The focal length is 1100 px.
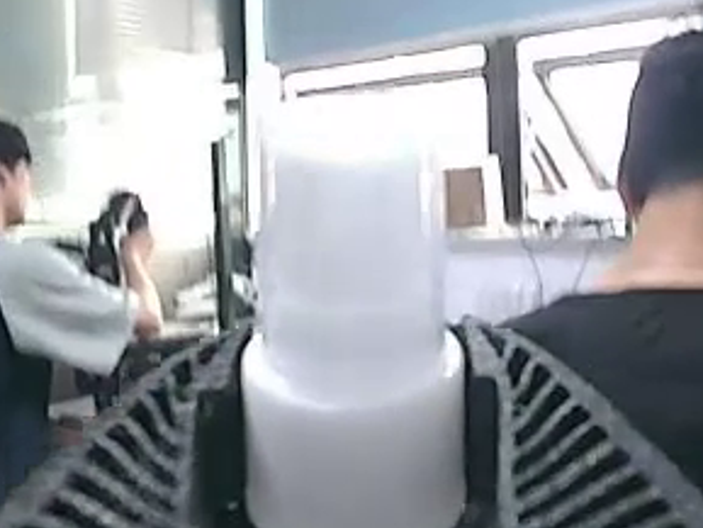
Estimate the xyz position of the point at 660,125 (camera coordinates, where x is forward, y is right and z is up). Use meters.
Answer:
(0.847, 0.242, 0.108)

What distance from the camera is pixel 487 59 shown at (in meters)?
2.71

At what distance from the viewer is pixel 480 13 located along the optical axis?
2683mm

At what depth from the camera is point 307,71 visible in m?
3.08

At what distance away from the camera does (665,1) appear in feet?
7.67

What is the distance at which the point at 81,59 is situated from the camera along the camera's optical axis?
3102mm

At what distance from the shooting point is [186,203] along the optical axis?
129.36 inches

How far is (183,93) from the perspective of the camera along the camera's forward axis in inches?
128.92

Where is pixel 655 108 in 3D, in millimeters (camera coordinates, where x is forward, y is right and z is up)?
(850, 239, 122)

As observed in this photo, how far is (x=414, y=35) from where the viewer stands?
281.7cm

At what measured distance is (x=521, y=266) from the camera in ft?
8.85
